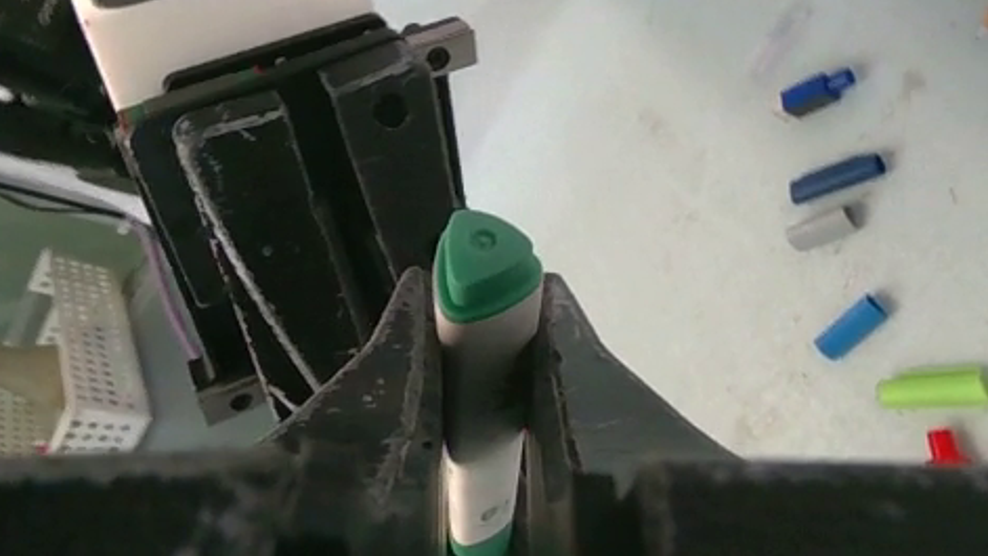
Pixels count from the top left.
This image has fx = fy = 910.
Prompt: Which way must the camera pan, left or right, for the blue cap seen at (838, 340) to leave the frame without ever passing the middle?
Response: left

Prompt: If the gripper drifted off the green cap seen at (485, 263) and ended up over the blue cap seen at (838, 340), which way did it drift, left or right?
Response: right

